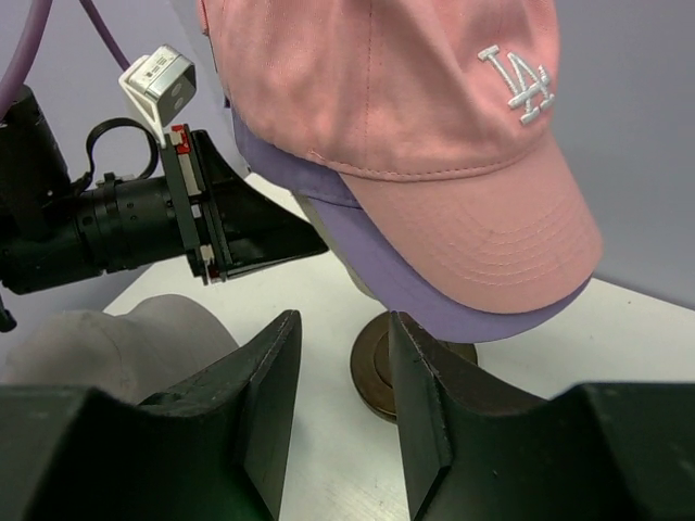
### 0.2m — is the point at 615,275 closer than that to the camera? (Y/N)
N.

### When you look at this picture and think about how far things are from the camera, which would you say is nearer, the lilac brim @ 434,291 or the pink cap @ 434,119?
Should be the pink cap.

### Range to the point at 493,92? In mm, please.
Depth: 186mm.

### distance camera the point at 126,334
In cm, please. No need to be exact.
It's 35cm away.

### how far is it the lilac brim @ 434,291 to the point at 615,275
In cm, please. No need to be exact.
About 44cm, straight-line.

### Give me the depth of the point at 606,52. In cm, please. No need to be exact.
About 39cm from the camera.

